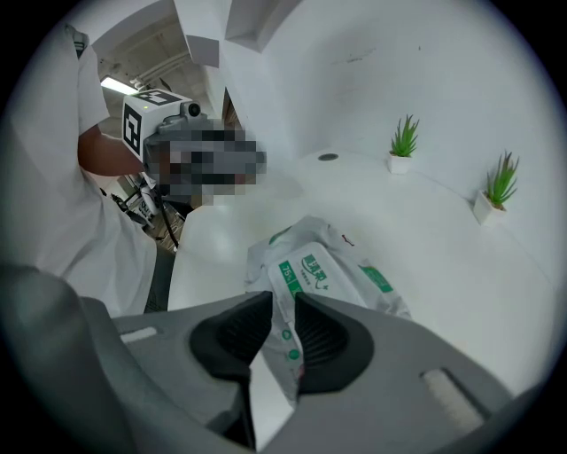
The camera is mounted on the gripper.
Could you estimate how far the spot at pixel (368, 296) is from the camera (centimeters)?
10.0 cm.
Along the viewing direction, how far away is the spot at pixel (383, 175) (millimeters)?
265 mm.
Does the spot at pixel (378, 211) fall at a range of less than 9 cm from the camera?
No.
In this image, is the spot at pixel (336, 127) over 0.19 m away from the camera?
Yes.
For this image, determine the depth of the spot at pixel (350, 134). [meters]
0.370 m.
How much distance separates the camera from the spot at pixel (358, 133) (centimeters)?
34.0 cm.
